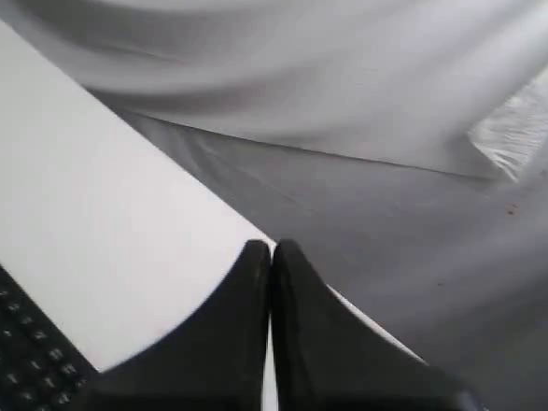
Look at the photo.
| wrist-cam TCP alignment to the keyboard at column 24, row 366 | left 0.190 m, down 0.203 m |
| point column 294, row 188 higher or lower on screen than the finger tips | higher |
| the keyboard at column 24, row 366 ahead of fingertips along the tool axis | 0.192 m |
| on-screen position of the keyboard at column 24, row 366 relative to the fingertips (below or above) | below |
